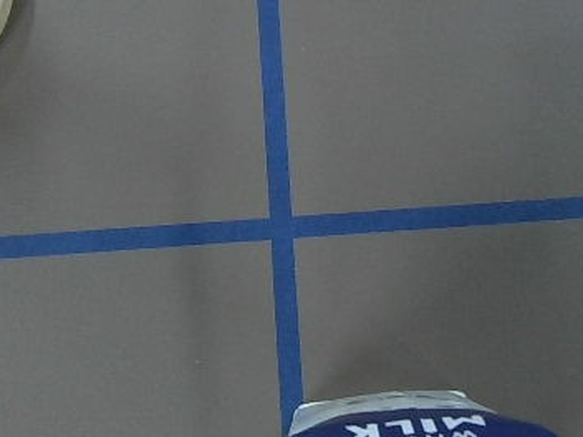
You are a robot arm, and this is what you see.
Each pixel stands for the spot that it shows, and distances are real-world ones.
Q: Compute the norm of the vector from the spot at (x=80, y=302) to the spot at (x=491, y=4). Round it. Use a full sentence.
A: Taking depth into account, the spot at (x=80, y=302) and the spot at (x=491, y=4) are 24 centimeters apart.
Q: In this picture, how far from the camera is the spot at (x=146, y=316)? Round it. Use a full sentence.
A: The range from the camera to the spot at (x=146, y=316) is 35 centimeters.
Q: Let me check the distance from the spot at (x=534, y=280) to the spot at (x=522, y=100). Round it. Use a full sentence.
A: Between the spot at (x=534, y=280) and the spot at (x=522, y=100), the distance is 9 centimeters.
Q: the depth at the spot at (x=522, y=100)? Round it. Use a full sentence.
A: From the lens, the spot at (x=522, y=100) is about 36 centimeters away.
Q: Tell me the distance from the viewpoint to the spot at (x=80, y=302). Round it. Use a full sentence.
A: In this image, the depth of the spot at (x=80, y=302) is roughly 35 centimeters.
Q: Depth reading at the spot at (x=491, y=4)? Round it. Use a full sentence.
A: From where the picture was taken, the spot at (x=491, y=4) is about 37 centimeters away.
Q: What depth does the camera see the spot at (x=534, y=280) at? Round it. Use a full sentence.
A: Relative to the camera, the spot at (x=534, y=280) sits at a depth of 34 centimeters.
